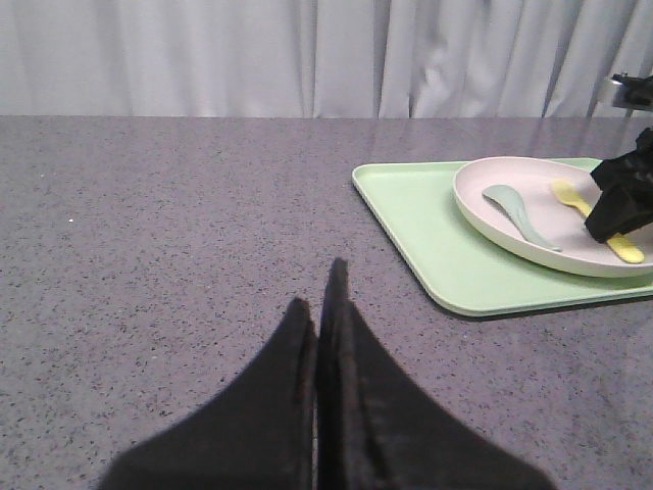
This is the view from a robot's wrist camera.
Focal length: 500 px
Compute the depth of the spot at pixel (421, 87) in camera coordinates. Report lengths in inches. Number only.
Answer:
31.8
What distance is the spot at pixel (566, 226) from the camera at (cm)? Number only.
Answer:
52.9
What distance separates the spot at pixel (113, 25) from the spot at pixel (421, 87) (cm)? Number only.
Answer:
45.7
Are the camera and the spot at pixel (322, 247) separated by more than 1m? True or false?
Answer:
false
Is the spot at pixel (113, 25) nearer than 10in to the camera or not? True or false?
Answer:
false
